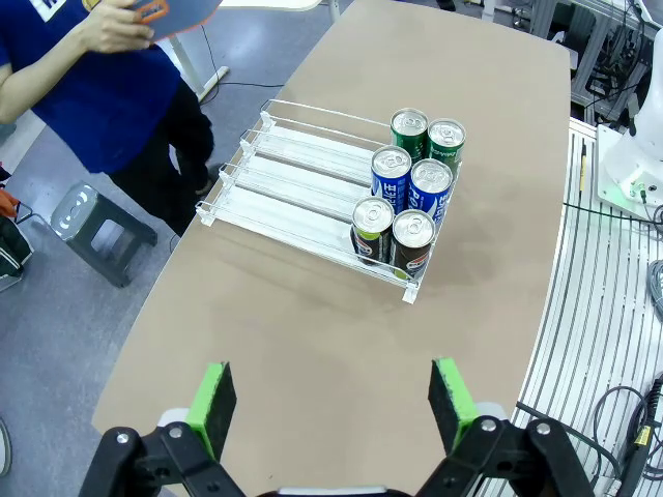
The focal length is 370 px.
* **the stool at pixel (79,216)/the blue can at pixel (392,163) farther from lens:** stool
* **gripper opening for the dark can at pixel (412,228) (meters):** 0.05
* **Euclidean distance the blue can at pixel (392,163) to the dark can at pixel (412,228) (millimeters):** 89
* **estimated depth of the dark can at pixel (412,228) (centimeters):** 44
